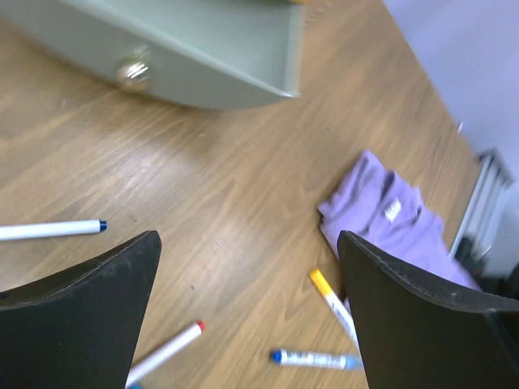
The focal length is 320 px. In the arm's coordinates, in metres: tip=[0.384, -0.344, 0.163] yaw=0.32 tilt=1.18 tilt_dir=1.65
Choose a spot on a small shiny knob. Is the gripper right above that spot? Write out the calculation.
Small shiny knob: pixel (134, 73)
Spot straight below the gripper: (167, 255)
Gap right in the image: about -0.050 m
Gap up in the image: about 0.118 m
Image right, in the arm's axes = (cos(yaw), sin(yaw)) = (cos(0.32), sin(0.32)) = (0.949, 0.315)
Image up, in the arm's axes = (-sin(yaw), cos(yaw)) = (-0.315, 0.949)
Move = gap right * image right + gap up * image up = -0.050 * (0.949, 0.315) + 0.118 * (-0.315, 0.949) = (-0.085, 0.096) m
New position = tip + move = (0.384, -0.344) + (-0.085, 0.096) = (0.299, -0.248) m
Distance to move = sqrt((-0.085)^2 + 0.096^2) = 0.128 m
Lined up (within 0.02 m)? 0.128 >= 0.02, so no
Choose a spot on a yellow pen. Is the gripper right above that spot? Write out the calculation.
Yellow pen: pixel (336, 304)
Spot straight below the gripper: (167, 255)
Gap right in the image: about 0.188 m
Gap up in the image: about -0.047 m
Image right, in the arm's axes = (cos(yaw), sin(yaw)) = (cos(0.32), sin(0.32)) = (0.949, 0.315)
Image up, in the arm's axes = (-sin(yaw), cos(yaw)) = (-0.315, 0.949)
Move = gap right * image right + gap up * image up = 0.188 * (0.949, 0.315) + (-0.047) * (-0.315, 0.949) = (0.193, 0.015) m
New position = tip + move = (0.384, -0.344) + (0.193, 0.015) = (0.577, -0.329) m
Distance to move = sqrt(0.193^2 + 0.015^2) = 0.194 m
Lined up (within 0.02 m)? 0.194 >= 0.02, so no
